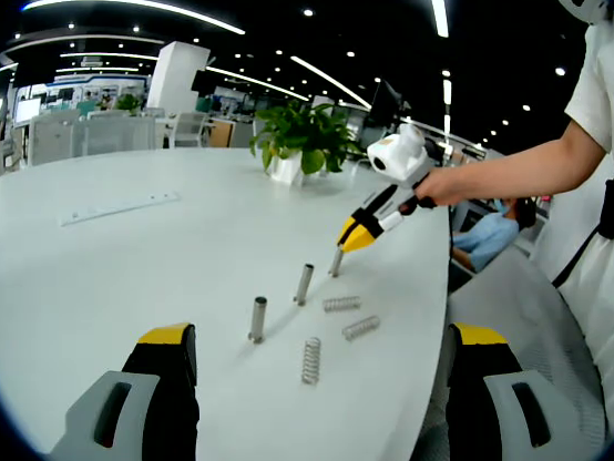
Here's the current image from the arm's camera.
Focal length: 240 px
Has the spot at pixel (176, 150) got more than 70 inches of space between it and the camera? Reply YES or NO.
NO
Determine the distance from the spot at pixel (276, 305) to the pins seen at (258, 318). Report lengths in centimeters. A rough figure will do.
7 centimeters
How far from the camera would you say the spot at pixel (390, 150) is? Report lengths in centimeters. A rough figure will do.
29 centimeters
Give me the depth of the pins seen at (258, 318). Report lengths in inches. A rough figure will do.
8 inches
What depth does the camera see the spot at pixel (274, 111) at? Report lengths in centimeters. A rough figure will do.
75 centimeters
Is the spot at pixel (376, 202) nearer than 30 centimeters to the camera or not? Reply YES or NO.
NO
